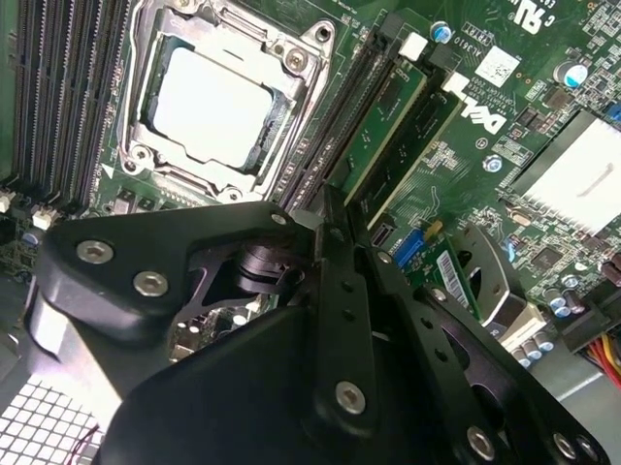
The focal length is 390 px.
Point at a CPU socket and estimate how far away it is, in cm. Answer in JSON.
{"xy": [229, 89], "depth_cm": 15.6}
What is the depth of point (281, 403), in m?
0.064
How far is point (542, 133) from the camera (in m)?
0.164
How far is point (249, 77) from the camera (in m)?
0.153
